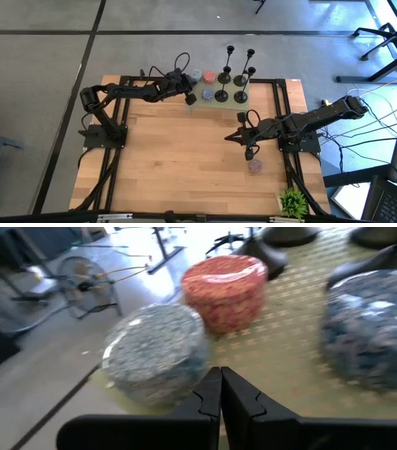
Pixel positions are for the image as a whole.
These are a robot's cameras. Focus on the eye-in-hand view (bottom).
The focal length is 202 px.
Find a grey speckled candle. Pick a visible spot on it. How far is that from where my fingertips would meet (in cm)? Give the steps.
Where the fingertips would meet: pixel (219, 375), depth ≈ 11.0 cm
Grey speckled candle: pixel (155, 353), depth ≈ 10.4 cm
Ahead = object depth − fingertip depth = 10.4 − 11.0 = -0.6 cm
Right of the fingertips ≈ -3.3 cm
Down from the fingertips ≈ -1.2 cm
Total distance = √(ahead² + right² + down²) = √((-0.6)² + (-3.3)² + (-1.2)²) = 3.6 cm
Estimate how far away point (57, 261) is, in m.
3.234
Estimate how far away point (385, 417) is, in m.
0.093
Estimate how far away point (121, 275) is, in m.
2.647
